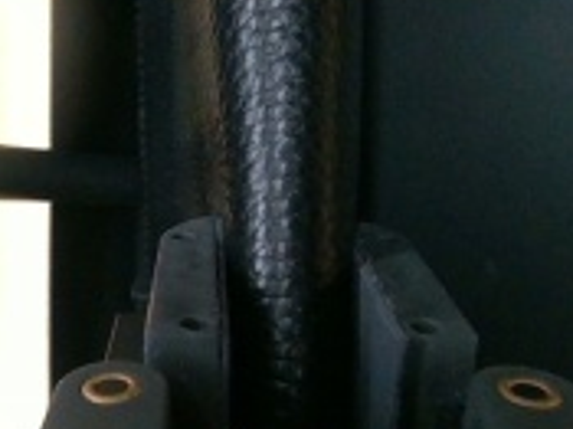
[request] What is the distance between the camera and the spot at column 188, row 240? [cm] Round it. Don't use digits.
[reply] Eleven centimetres
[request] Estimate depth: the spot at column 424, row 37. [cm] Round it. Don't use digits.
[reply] Fifteen centimetres
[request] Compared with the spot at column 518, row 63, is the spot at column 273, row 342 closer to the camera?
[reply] Yes
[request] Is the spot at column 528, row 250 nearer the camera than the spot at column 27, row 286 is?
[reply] Yes
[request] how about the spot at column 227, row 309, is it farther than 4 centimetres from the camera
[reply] Yes
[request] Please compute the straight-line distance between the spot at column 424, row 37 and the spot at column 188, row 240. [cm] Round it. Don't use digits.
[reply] Seven centimetres
